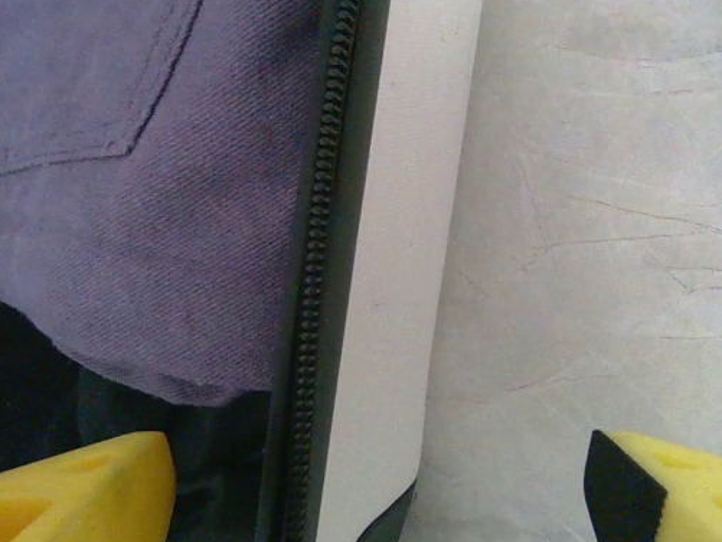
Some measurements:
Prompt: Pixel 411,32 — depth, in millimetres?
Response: 107

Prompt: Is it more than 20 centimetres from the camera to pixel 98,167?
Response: No

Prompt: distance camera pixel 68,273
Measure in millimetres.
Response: 162

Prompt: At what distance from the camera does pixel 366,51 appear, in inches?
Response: 3.8

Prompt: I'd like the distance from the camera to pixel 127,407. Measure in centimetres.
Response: 19.7

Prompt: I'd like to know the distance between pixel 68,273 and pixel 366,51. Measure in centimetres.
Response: 11.4

